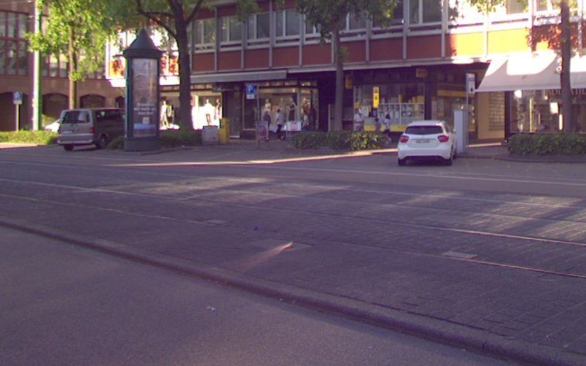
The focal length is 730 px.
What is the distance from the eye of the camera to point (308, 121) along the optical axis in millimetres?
38108

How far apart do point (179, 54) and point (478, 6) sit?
16.9 metres

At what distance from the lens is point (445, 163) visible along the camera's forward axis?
81.9ft

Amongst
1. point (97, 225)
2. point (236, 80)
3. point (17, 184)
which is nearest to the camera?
point (97, 225)

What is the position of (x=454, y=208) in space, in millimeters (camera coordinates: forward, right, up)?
(10966, 2453, -378)

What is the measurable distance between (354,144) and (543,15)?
961 centimetres

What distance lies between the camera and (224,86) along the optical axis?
151 ft

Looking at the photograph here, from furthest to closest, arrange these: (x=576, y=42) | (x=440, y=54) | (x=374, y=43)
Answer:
(x=374, y=43) → (x=440, y=54) → (x=576, y=42)

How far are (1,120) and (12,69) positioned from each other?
514 centimetres

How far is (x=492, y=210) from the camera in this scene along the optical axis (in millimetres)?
10372

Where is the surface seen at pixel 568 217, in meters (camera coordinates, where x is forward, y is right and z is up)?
(9.59, 3.73, -0.47)

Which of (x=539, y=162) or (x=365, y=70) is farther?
(x=365, y=70)

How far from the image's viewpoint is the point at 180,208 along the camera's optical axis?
11310mm

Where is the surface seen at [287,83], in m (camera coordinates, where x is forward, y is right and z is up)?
(42.70, -0.26, 5.64)

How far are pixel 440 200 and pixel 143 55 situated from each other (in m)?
23.4

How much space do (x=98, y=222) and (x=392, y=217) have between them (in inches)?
148

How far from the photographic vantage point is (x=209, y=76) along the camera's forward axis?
146ft

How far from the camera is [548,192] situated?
1405 centimetres

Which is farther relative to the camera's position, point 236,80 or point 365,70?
point 236,80

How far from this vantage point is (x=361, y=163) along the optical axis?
26.0 m

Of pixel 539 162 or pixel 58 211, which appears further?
pixel 539 162

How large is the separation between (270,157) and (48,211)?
20.3m

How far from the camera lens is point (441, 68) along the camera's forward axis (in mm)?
35248
